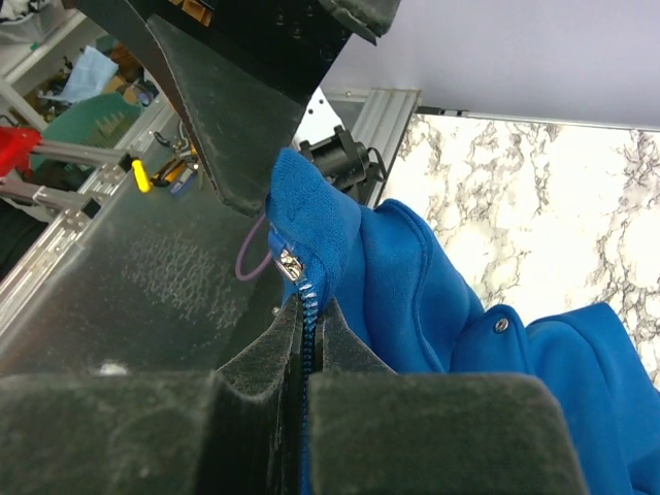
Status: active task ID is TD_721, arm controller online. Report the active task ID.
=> TD_721
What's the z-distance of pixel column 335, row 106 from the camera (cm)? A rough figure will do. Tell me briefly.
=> Approximately 77 centimeters.
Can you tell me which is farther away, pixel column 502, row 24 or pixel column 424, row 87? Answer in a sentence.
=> I'd go with pixel column 424, row 87.
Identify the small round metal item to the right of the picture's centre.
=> A snap button
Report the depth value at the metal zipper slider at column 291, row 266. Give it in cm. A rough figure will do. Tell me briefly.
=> Depth: 13 centimeters.
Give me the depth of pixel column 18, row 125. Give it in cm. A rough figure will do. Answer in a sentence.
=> Pixel column 18, row 125 sits about 193 centimeters away.
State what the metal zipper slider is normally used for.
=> It is used to open and close a zipper.
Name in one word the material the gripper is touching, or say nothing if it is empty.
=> Fabric
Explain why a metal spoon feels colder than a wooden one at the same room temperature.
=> Metal conducts heat away from your hand faster than wood does.
